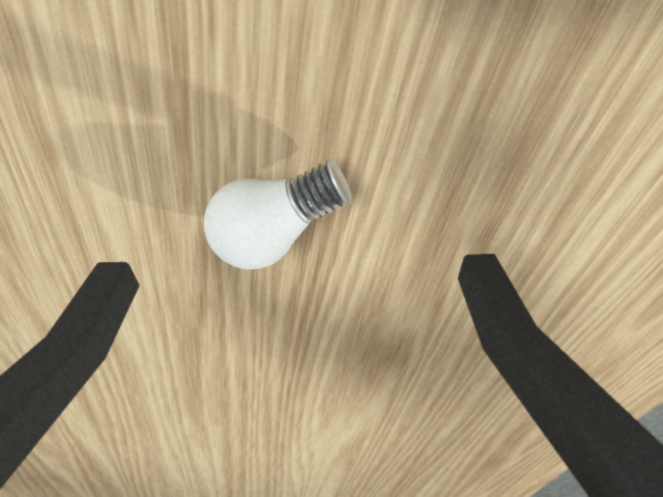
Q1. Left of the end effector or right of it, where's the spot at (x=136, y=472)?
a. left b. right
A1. a

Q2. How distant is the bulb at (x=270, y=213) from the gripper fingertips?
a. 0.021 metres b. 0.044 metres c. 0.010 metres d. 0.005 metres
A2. a

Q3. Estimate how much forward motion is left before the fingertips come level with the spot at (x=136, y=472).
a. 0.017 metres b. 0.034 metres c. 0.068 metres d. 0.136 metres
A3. b

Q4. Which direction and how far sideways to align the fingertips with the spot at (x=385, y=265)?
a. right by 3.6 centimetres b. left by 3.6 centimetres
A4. a

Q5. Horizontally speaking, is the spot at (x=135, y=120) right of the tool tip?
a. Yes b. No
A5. b

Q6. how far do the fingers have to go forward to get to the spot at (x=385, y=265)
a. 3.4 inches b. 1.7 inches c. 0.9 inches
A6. b

